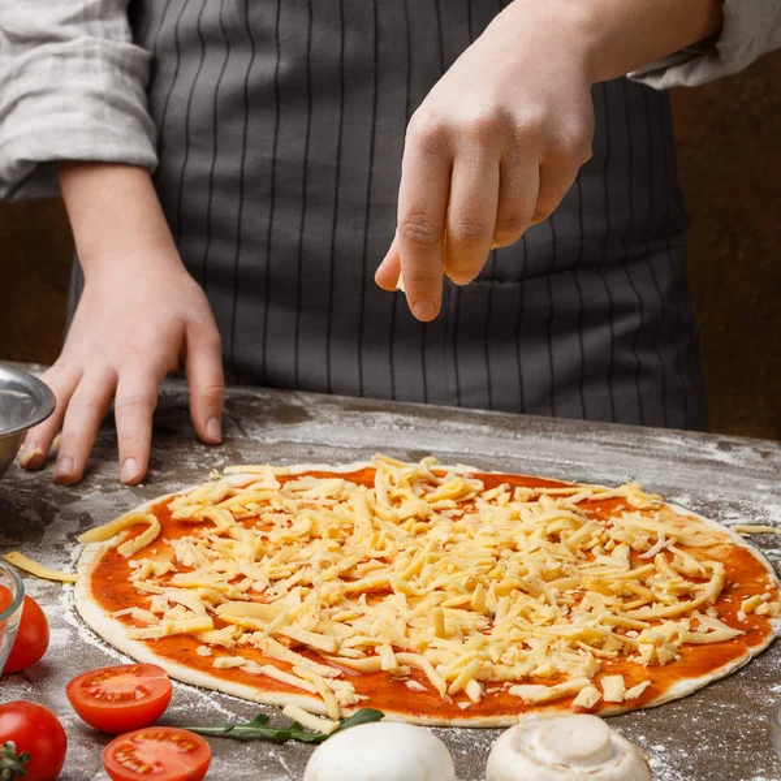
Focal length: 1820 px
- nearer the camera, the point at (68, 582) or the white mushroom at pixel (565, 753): the white mushroom at pixel (565, 753)
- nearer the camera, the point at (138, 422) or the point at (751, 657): the point at (751, 657)
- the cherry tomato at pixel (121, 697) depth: 74.4 cm
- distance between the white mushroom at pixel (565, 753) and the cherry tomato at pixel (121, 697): 19.0 cm
